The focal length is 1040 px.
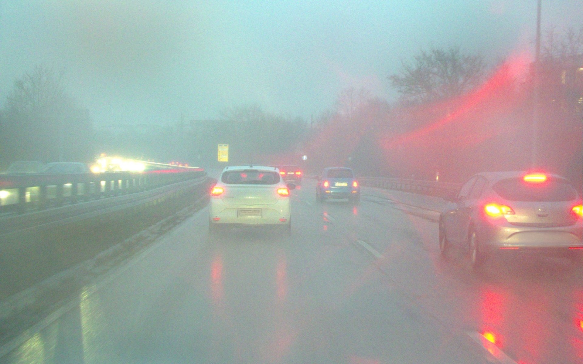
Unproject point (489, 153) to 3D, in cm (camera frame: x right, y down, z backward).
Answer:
(275, -34, -1426)

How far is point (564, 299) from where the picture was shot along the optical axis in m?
14.1

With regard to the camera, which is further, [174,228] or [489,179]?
[174,228]

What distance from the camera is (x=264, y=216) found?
20443mm

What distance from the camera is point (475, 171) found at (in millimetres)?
14349

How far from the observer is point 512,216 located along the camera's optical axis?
564 inches

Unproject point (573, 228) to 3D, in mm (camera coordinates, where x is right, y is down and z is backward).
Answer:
(3864, 684, -14157)

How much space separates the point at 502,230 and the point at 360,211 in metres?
27.6

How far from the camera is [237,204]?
20573 millimetres

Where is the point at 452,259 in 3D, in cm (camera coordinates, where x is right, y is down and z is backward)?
(224, 111, -1433)

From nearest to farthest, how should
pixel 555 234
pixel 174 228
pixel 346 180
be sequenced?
pixel 555 234
pixel 174 228
pixel 346 180

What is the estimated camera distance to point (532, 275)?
14.1 m

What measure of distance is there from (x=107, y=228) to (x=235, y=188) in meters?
3.29

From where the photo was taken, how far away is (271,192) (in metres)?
20.6

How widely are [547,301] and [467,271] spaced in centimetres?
114

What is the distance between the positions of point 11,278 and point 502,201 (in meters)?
6.57

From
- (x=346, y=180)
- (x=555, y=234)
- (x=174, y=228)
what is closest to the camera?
(x=555, y=234)

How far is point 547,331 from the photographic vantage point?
14111mm

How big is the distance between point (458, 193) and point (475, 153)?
0.62 m

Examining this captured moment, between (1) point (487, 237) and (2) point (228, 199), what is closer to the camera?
(1) point (487, 237)

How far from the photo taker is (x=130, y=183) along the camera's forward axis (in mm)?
26055

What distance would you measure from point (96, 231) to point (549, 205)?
389 inches

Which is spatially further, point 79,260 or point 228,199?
point 228,199
